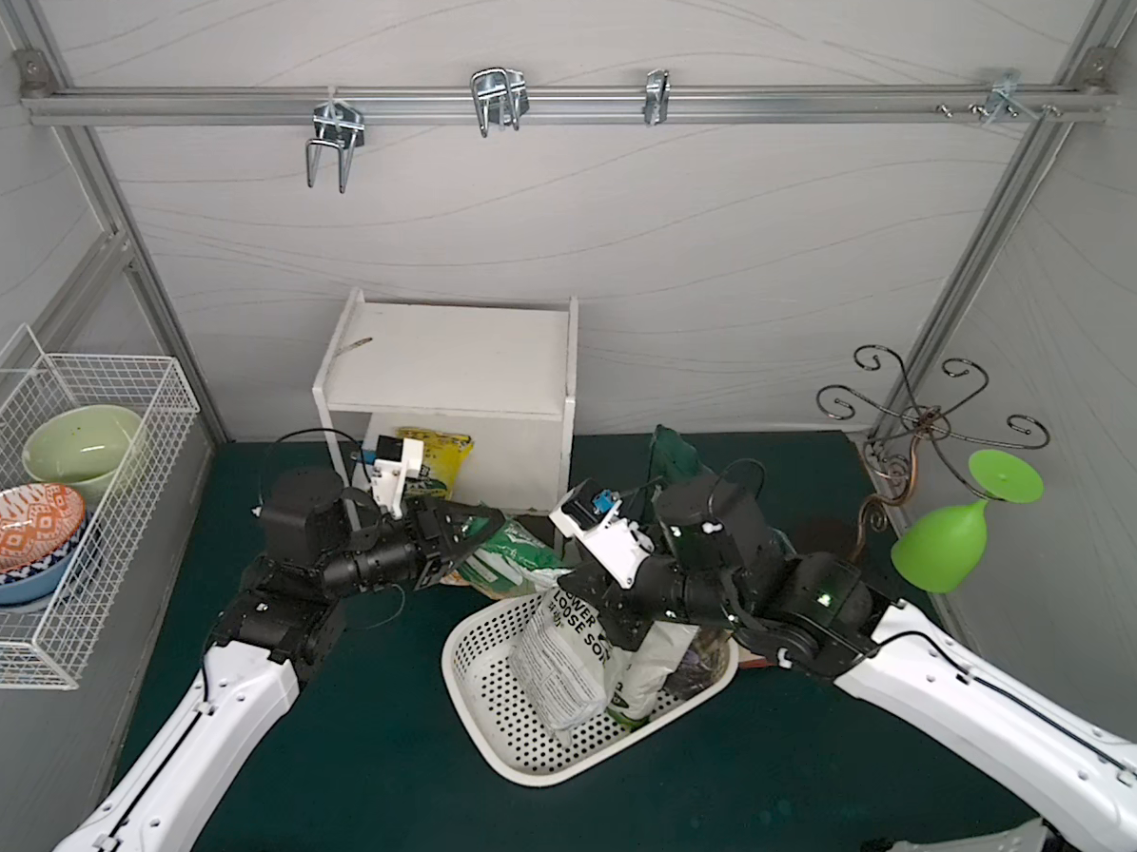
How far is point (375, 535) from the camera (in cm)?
64.3
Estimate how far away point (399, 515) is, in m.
0.648
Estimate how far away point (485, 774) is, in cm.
78.9
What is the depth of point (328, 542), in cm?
57.4
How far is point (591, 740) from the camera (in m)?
0.886
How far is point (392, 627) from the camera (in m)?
0.634
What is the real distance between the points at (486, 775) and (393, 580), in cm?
29.7
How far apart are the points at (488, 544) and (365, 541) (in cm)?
12.0
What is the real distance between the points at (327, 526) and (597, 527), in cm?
21.9
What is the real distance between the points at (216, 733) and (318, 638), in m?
0.102
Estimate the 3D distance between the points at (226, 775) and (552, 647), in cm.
44.8
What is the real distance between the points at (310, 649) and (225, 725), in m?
0.087
